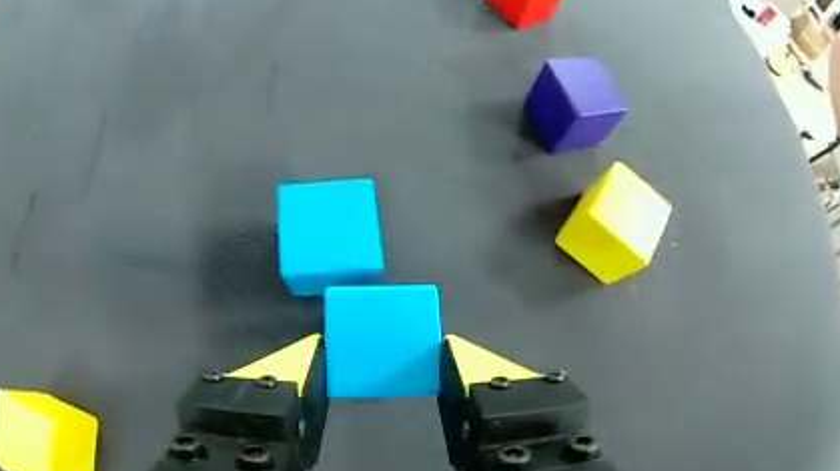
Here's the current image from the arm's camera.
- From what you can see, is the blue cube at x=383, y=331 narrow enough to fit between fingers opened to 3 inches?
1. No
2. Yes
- 2
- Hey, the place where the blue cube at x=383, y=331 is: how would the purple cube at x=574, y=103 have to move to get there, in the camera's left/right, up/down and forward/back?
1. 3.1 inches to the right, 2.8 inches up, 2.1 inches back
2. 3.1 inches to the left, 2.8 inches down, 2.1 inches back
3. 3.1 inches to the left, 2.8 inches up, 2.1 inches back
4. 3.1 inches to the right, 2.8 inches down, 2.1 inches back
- 2
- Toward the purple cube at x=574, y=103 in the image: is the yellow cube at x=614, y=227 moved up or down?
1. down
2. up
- 2
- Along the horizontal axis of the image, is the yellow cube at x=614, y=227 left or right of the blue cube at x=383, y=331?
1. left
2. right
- 2
